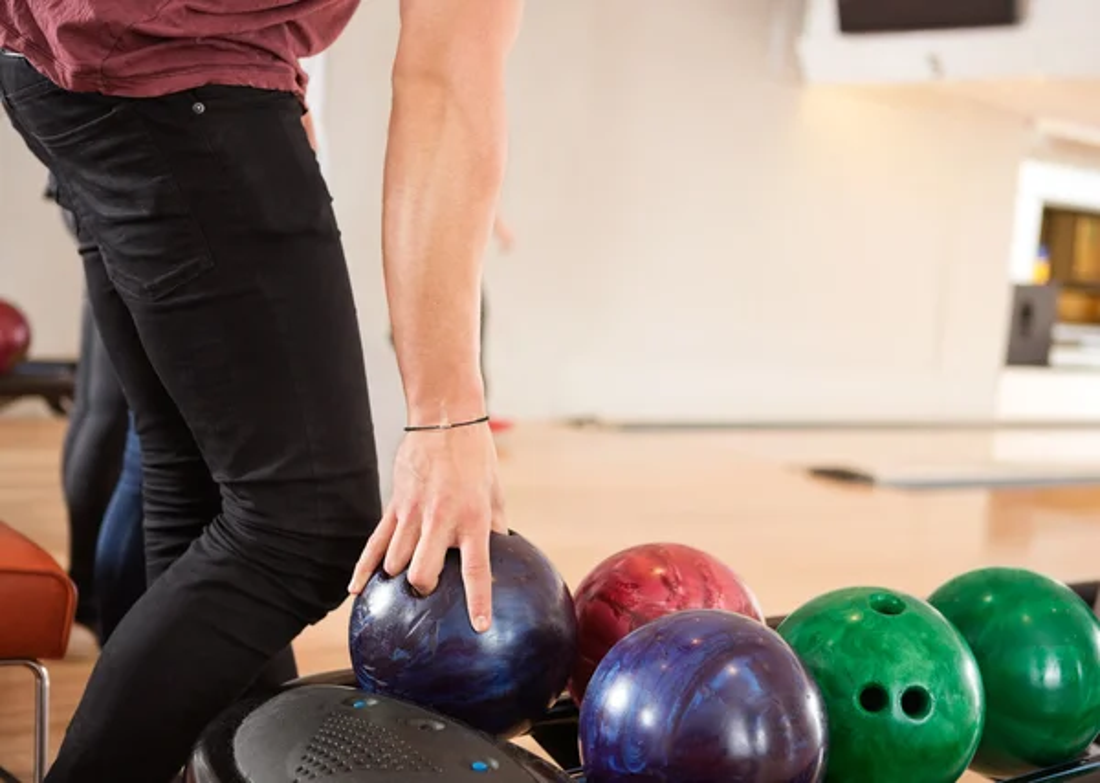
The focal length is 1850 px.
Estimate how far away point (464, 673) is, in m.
1.781
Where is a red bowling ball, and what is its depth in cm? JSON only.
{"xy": [649, 598], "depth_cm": 197.8}
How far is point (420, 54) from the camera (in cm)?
176.9
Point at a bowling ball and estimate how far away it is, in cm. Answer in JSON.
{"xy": [464, 655], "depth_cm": 177.8}
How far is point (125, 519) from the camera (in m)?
2.431
